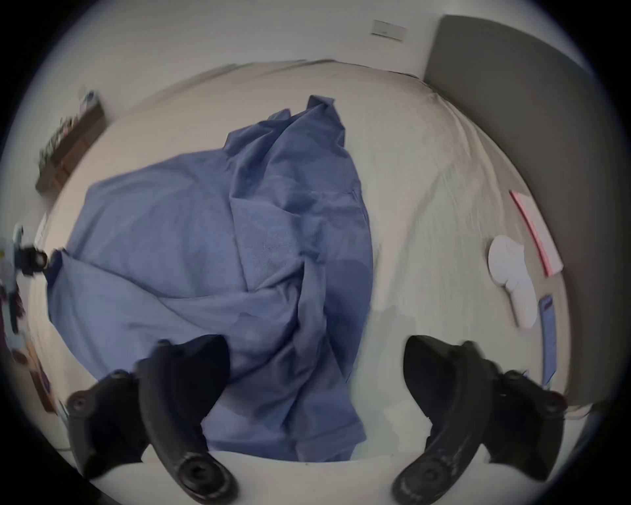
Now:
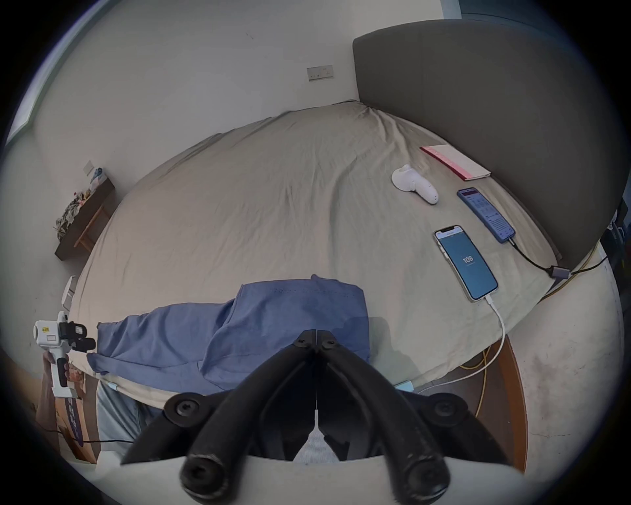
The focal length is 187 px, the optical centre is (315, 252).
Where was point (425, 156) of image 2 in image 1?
[517, 213]
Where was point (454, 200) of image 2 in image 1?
[533, 315]
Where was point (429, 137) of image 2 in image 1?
[511, 174]
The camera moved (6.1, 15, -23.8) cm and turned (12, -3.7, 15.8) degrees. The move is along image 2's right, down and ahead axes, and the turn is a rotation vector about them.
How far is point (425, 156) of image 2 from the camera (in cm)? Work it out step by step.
Match in image 1: (517, 213)
Lens distortion: too large to triangulate
Estimated depth ≈ 47.0 cm
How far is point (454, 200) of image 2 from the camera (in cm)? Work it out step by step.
Match in image 1: (533, 315)
Lens distortion: too large to triangulate
Estimated depth ≈ 34.8 cm
